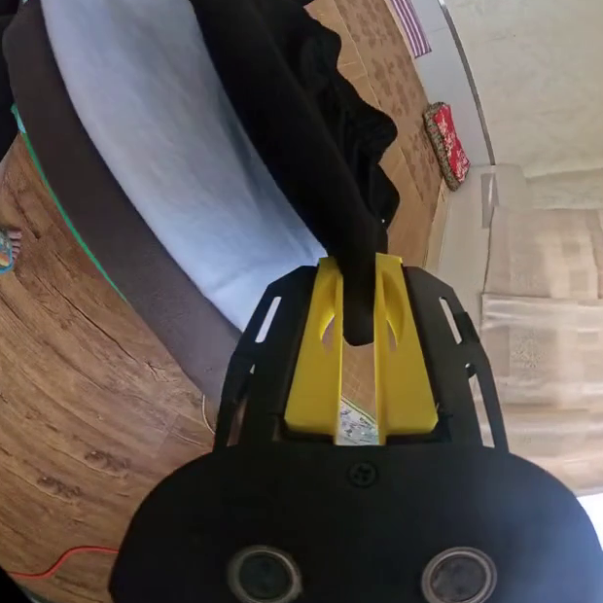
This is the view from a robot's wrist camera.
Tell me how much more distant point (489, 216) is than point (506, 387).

Around 412 mm, I think.

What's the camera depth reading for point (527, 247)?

Approximately 877 mm.

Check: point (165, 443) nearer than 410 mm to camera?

no

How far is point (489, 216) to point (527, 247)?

It's about 293 mm.

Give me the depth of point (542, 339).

I'd say 668 mm.

